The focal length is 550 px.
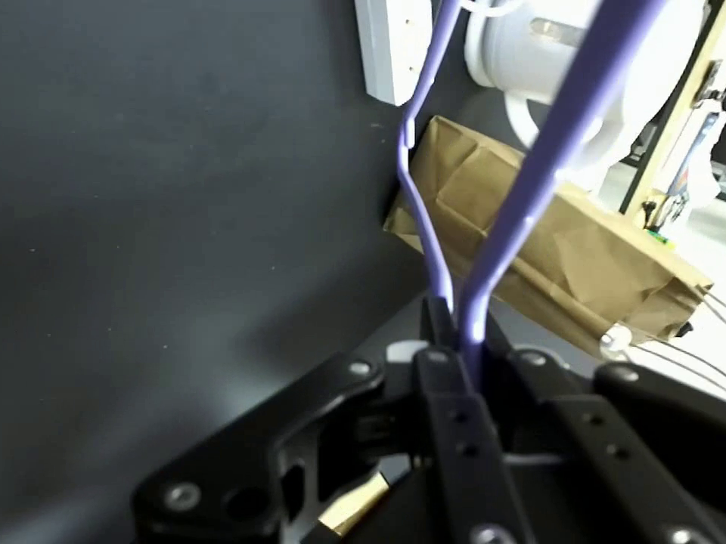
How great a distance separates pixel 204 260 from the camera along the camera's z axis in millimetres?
473

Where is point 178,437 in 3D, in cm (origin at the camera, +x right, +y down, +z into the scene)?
(-18.6, 16.7, 55.6)

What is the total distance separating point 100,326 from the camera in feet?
1.40

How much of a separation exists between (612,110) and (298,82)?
293mm

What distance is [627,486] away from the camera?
0.265 ft

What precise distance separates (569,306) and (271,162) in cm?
27.5

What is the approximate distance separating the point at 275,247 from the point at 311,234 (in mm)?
45

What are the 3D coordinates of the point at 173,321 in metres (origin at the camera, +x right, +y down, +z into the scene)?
(-0.164, 0.043, 0.479)

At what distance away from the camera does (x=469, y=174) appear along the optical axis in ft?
1.81

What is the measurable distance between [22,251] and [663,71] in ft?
1.77

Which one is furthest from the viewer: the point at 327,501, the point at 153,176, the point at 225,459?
the point at 153,176

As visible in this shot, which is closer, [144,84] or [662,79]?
[144,84]

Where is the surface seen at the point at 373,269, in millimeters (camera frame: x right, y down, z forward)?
(12, -3, 667)

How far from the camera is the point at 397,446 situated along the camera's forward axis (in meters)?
0.12

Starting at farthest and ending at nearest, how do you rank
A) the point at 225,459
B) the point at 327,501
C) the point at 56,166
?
the point at 56,166 → the point at 327,501 → the point at 225,459

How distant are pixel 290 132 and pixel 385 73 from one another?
9.8 cm

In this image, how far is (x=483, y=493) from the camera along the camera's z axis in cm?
7.7

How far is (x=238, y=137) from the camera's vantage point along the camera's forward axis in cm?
43.8

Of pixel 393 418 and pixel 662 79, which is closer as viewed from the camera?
pixel 393 418

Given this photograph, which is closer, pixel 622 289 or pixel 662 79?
pixel 622 289

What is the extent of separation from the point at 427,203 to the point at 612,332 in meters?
0.22

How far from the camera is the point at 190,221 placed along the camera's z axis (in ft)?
1.46

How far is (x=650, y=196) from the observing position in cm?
169.5
